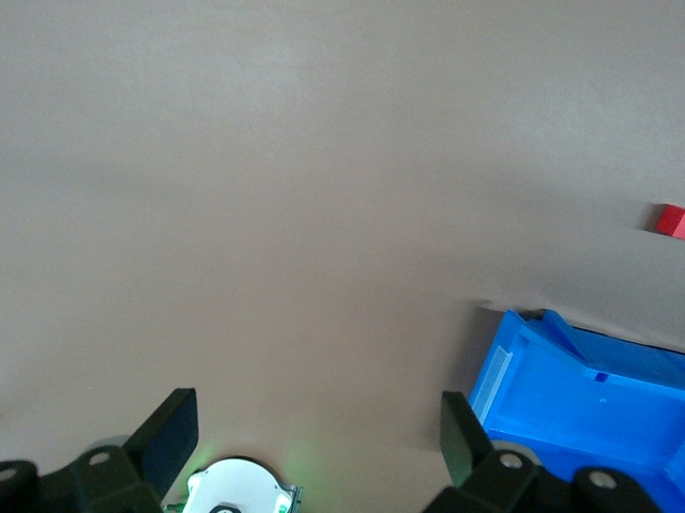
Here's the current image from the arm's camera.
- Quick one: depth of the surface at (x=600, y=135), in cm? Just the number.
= 48.8
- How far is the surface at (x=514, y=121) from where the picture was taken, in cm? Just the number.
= 49.2
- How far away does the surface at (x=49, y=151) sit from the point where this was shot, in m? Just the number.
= 0.552
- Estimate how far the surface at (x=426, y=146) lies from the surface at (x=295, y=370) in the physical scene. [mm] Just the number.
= 372
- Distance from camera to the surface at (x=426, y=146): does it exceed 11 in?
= yes
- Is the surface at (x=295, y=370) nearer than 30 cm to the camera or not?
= no
